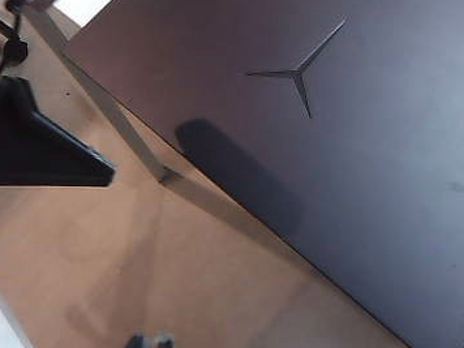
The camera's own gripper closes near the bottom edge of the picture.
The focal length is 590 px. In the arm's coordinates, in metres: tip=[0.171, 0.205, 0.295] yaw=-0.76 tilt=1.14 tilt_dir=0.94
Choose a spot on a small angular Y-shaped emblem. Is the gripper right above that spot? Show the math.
Small angular Y-shaped emblem: at (295, 74)
Where the gripper would land: below the picture
Gap right in the picture ≈ -0.001 m
Gap up in the picture ≈ 0.222 m
Picture right, in the arm's axes = (cos(yaw), sin(yaw)) = (cos(-0.76), sin(-0.76)) = (0.725, -0.689)
Picture up, in the arm's axes = (-sin(yaw), cos(yaw)) = (0.689, 0.725)
Move = gap right × picture right + gap up × picture up = -0.001 × (0.725, -0.689) + 0.222 × (0.689, 0.725) = (0.152, 0.162) m
Target = tip + move = (0.171, 0.205) + (0.152, 0.162) = (0.323, 0.367) m
Distance to move = √(0.152² + 0.162²) = 0.222 m
Lined up (within 0.02 m)? 0.222 ≥ 0.02, so no
